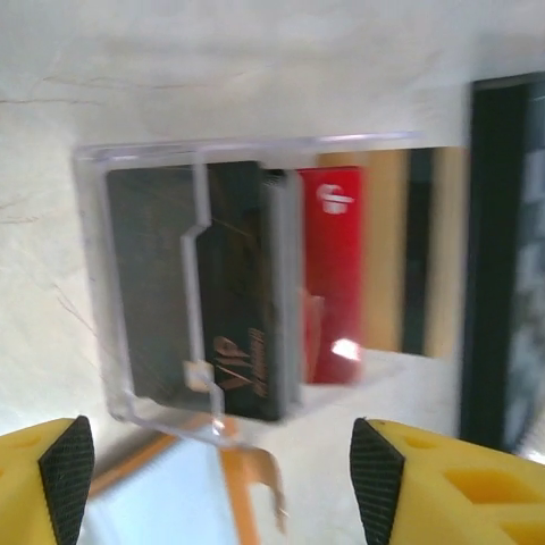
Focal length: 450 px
If a laser dot intended for the red card at 329,274 fell on the black card at 236,285, would the dot be off to the left or right of where it should be? Left.
If a wipe transition reveals the image starting from the left edge, is the gripper revealed before or after the red card at 329,274? Before.
